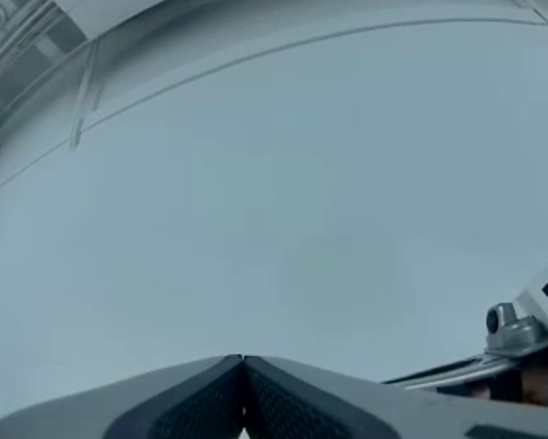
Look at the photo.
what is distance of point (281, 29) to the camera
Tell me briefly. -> 108.5 centimetres.
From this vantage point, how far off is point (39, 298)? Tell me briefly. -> Depth: 78.8 centimetres.
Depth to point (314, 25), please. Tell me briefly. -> Estimated at 100.7 centimetres.
